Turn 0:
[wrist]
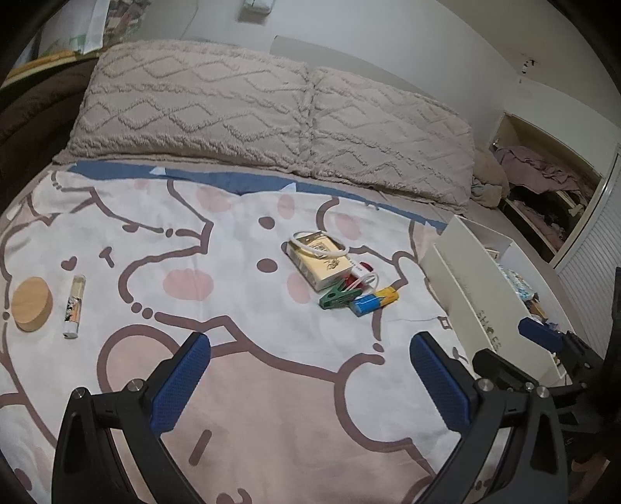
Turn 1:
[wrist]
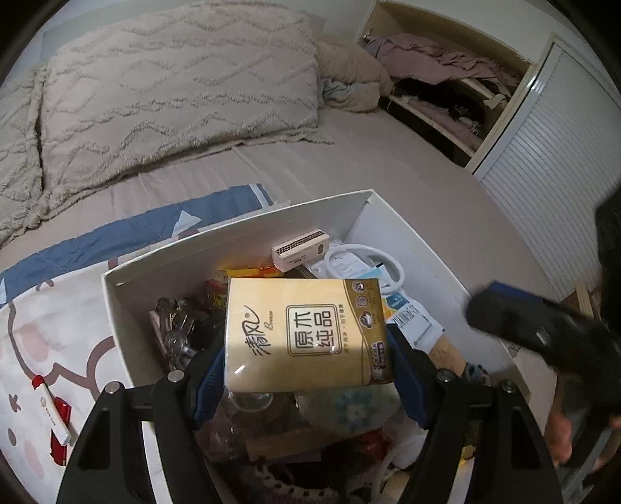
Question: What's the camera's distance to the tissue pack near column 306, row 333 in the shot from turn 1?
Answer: 9.6 cm.

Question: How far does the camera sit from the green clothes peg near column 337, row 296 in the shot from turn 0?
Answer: 26.7 cm.

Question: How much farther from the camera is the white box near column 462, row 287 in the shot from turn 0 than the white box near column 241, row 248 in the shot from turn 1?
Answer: 12.3 cm.

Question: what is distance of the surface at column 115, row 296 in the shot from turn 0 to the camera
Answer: 19.2 cm.

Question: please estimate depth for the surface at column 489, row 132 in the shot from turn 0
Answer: 101.8 cm.

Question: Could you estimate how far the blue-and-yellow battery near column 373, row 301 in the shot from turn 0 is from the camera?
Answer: 28.5 cm.

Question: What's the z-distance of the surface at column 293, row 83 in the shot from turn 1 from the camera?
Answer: 43.7 cm.

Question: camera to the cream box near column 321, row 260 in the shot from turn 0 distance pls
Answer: 28.9 cm.

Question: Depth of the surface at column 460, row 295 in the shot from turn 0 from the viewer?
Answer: 30.3 cm.

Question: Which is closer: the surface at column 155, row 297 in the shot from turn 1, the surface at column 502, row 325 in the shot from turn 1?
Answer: The surface at column 502, row 325 in the shot from turn 1.

